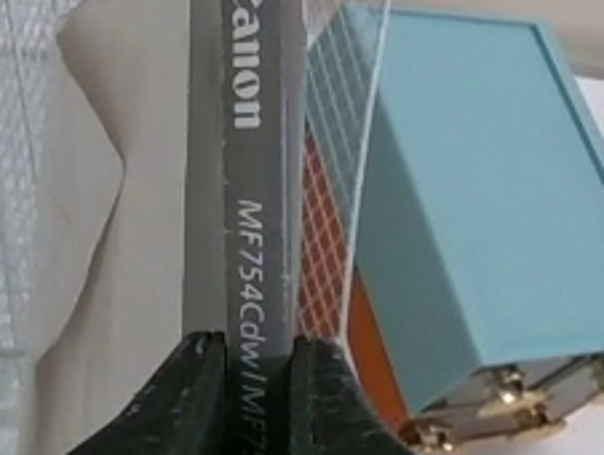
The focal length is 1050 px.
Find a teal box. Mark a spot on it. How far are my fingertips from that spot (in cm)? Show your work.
Where the fingertips would meet: pixel (257, 356), depth ≈ 14.9 cm
Teal box: pixel (509, 252), depth ≈ 56.4 cm
Ahead = object depth - fingertip depth = 56.4 - 14.9 = 41.5 cm
Right of the fingertips ≈ 11.9 cm
Down from the fingertips ≈ -1.1 cm
Distance = √(ahead² + right² + down²) = √(41.5² + 11.9² + (-1.1)²) = 43.2 cm
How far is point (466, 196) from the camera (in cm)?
57.1
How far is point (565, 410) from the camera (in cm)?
64.0
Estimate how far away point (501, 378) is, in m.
0.543
